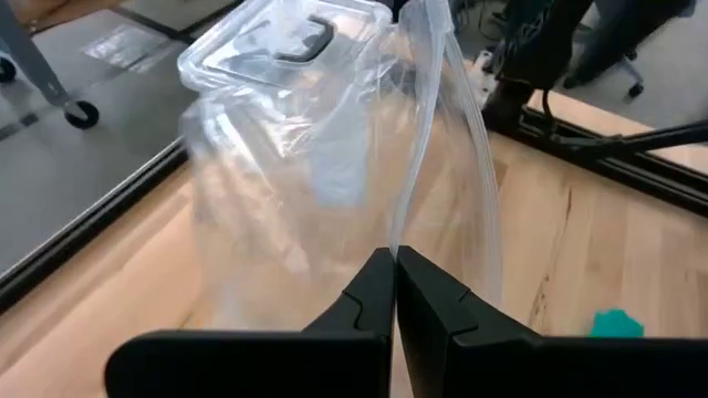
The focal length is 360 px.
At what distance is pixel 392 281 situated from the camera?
8.0 centimetres

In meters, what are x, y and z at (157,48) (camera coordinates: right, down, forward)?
(-1.100, -0.853, 1.967)

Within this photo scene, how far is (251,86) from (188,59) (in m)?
0.072

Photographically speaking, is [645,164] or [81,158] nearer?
[645,164]

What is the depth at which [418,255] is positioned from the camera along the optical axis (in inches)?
3.83

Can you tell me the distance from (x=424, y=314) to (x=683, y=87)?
9.831 feet

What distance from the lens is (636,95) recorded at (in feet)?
6.869

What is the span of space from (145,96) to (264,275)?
1723 millimetres

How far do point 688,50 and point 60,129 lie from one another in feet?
12.485

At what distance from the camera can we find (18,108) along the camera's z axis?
160.4 cm

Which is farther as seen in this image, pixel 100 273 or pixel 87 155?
pixel 87 155

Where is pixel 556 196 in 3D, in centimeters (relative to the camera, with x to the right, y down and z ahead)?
(29.8, -0.9, 52.9)

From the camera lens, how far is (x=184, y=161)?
0.506 m

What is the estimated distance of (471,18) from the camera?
234.0cm

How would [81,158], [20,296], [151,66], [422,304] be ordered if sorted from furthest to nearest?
[151,66] → [81,158] → [20,296] → [422,304]

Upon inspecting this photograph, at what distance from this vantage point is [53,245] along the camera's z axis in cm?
39.9

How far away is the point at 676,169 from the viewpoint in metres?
0.557

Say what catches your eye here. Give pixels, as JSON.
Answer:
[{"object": "clear plastic bag", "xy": [322, 166]}]
